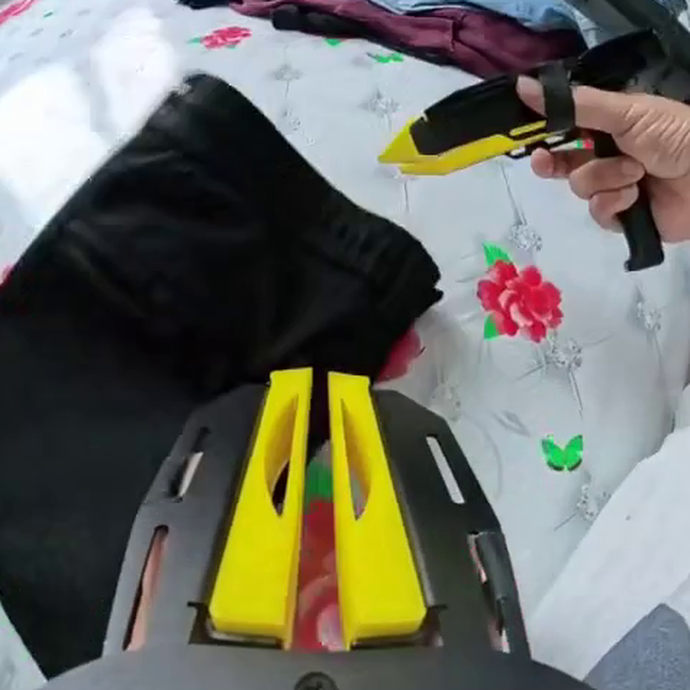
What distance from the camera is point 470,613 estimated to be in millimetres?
59

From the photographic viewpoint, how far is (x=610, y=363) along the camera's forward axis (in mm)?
325

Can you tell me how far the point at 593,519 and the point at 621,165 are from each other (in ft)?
0.823

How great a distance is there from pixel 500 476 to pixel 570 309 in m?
0.172

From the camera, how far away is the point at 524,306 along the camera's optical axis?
0.343 m

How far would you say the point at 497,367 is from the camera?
1.045 ft

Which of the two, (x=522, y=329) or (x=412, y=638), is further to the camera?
(x=522, y=329)

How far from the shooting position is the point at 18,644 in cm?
20.0

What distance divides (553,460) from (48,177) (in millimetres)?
609

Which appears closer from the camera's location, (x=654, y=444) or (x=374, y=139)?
(x=654, y=444)

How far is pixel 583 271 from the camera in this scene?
1.200 feet

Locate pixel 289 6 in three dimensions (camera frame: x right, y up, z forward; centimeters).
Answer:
(-8.2, 54.6, 52.5)

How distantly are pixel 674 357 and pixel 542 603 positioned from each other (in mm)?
275

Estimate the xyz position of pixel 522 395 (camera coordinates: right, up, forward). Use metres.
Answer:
(0.143, -0.038, 0.310)

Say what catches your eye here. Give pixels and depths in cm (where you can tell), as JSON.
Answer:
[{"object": "floral white bed", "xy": [61, 87], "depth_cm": 48.1}, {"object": "black long pants", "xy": [163, 321]}]

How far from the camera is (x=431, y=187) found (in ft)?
1.294

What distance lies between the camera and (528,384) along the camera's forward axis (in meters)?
0.314

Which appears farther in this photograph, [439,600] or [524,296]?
[524,296]
